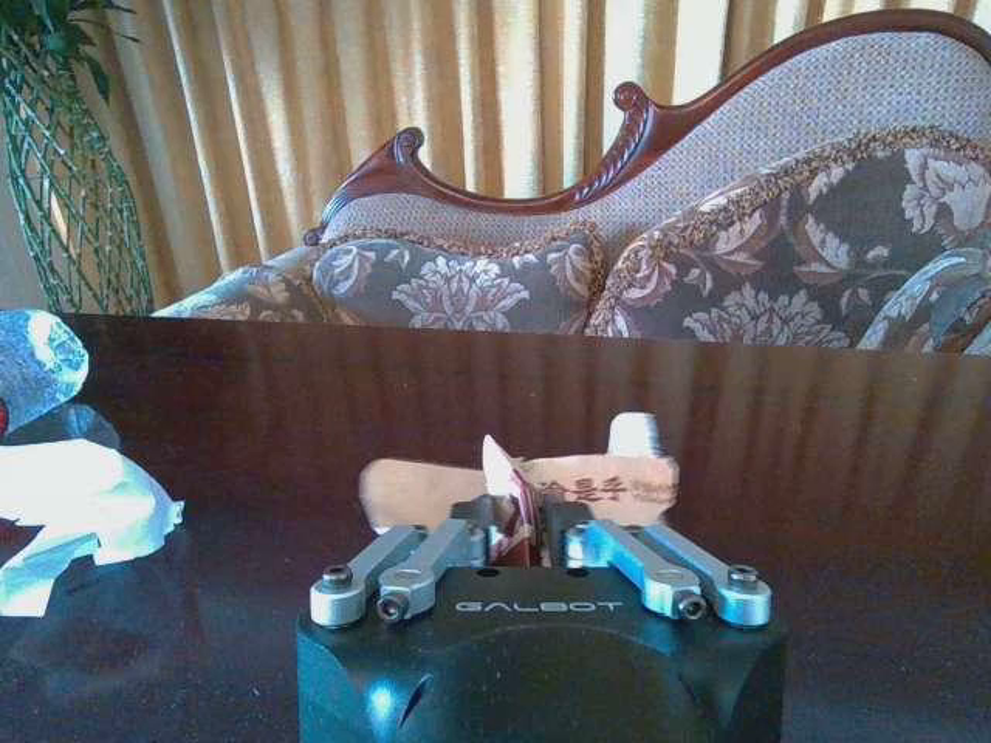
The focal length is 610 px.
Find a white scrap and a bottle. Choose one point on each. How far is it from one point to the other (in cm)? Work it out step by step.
White scrap: pixel (78, 502), depth ≈ 20.9 cm
Bottle: pixel (31, 364), depth ≈ 34.0 cm
Gap in the image plane ≈ 12.6 cm
Depth gap = 34.0 − 20.9 = 13.1 cm
Distance = √(gap in the image plane² + depth gap²) = √(12.6² + 13.1²) = 18.2 cm
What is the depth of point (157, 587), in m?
0.230
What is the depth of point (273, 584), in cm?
22.8
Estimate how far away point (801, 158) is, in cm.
116.5
